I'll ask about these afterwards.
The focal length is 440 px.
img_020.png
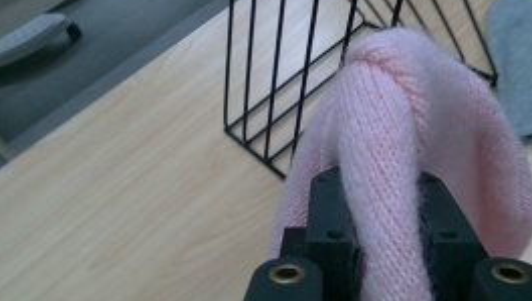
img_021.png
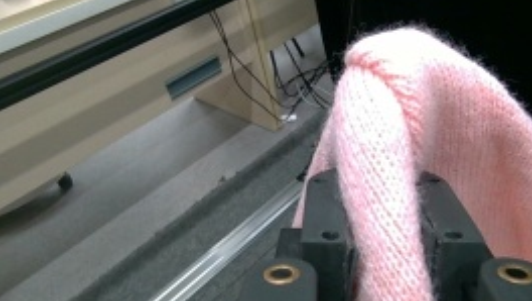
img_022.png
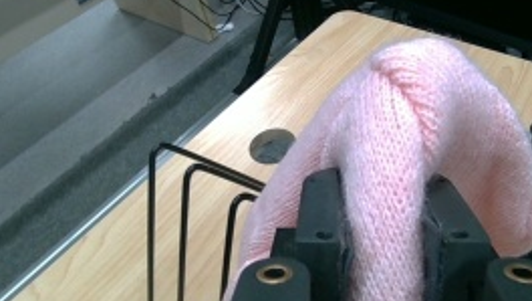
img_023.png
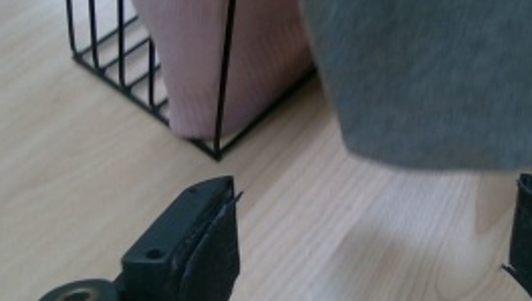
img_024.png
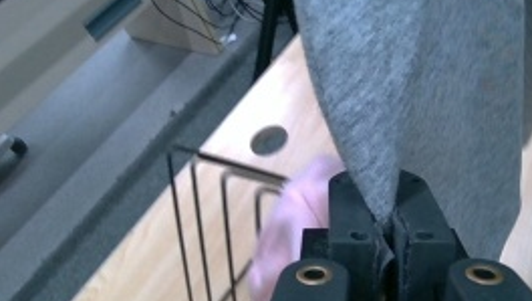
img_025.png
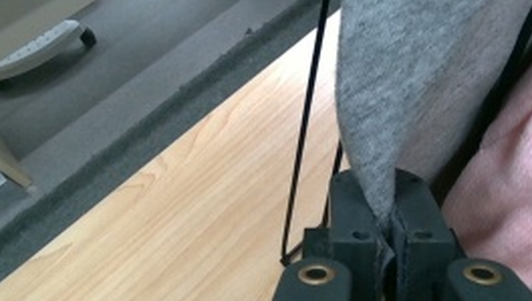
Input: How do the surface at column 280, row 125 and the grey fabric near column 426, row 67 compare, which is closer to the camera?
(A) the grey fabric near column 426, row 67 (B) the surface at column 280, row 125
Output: (A) the grey fabric near column 426, row 67
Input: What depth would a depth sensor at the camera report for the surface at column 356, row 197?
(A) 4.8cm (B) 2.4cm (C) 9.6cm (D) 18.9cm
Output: (C) 9.6cm
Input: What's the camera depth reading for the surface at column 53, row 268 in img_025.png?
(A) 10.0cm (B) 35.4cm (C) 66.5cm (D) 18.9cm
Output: (B) 35.4cm
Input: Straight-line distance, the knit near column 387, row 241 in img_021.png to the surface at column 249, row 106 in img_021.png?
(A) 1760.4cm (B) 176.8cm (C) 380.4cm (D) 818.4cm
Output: (B) 176.8cm
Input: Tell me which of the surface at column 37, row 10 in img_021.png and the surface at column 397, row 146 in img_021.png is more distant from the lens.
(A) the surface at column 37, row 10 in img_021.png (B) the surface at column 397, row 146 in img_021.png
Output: (A) the surface at column 37, row 10 in img_021.png
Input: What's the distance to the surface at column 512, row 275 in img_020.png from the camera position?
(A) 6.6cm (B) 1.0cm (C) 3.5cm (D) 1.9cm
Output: (A) 6.6cm
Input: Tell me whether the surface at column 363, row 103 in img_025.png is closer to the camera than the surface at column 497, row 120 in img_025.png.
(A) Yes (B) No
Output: (A) Yes
